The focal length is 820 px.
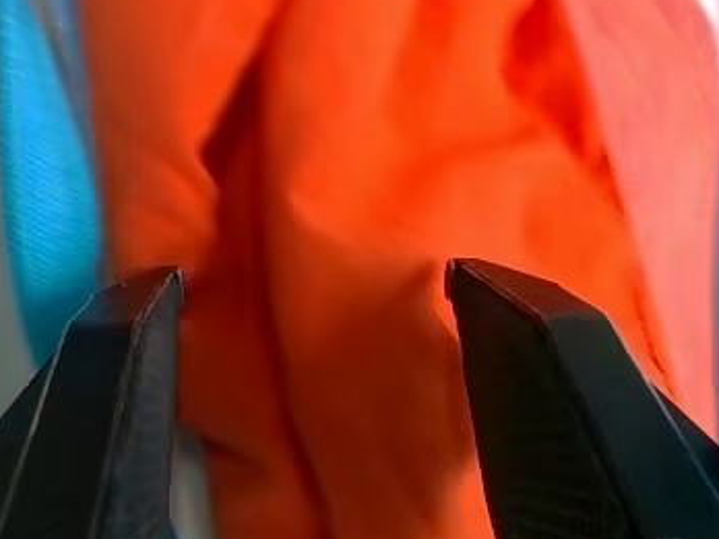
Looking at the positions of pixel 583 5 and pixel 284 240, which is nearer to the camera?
pixel 284 240

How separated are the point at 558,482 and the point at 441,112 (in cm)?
5.6

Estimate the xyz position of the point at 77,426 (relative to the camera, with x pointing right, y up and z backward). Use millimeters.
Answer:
(-23, -13, -65)

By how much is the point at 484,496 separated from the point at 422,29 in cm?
6.2

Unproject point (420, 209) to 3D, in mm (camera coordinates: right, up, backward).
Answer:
(7, 8, -104)

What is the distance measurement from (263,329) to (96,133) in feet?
0.101

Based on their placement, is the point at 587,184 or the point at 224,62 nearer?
the point at 224,62

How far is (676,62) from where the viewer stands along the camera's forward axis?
163mm

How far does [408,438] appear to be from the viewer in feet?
0.323

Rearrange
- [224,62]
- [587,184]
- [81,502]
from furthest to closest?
[587,184], [224,62], [81,502]

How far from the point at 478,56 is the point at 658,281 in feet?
0.199

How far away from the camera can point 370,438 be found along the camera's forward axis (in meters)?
0.099

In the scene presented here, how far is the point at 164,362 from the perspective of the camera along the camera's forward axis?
0.082 meters

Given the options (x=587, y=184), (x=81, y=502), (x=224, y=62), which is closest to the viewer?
(x=81, y=502)

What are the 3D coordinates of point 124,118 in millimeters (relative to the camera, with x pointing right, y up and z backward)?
(-27, 17, -90)

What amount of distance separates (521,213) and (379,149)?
0.029m

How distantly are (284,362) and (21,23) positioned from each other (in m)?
0.050

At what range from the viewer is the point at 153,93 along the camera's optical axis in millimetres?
89

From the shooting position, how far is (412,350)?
0.325 ft

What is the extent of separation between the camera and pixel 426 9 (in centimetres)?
11.4

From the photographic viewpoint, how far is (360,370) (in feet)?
0.323

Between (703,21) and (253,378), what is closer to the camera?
(253,378)

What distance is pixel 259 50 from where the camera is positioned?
0.310 ft
